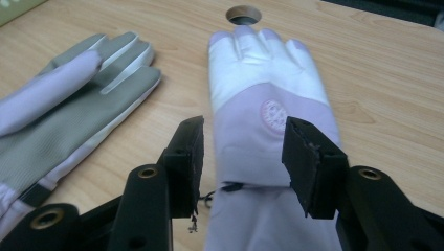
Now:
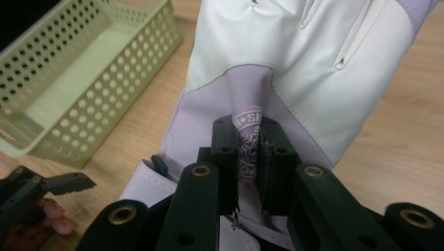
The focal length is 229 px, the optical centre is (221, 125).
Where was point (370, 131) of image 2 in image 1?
[198, 102]
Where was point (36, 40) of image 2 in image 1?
out of view
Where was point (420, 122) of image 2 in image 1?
hidden
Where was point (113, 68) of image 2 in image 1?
out of view
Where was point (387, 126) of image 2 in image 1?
hidden
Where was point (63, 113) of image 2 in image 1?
out of view
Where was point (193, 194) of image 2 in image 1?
on the gripper
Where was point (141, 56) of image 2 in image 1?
out of view
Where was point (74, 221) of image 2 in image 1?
out of view
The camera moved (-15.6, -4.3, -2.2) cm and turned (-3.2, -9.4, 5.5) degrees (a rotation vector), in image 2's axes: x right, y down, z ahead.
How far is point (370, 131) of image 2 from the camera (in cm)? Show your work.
Match in image 1: (198, 102)
Lens distortion: small
Corrected for the turn = (198, 102) rotated by (3.2, 9.4, -5.5) degrees = (233, 90)
Parallax in x = 233 - 370 = -137 px
Pixels from centre = 233 - 221 = 12 px
Depth = (focal length · move right - pixels from centre · move ahead) / parallax = (229 · (-15.6) - 12 · (-2.2)) / (-137) = (-3572.4 - (-26.4)) / (-137) = -3546 / (-137) = 25.9 cm
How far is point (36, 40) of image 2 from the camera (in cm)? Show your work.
Match in image 1: out of view, so can't triangulate
Estimated depth ≈ 38.3 cm
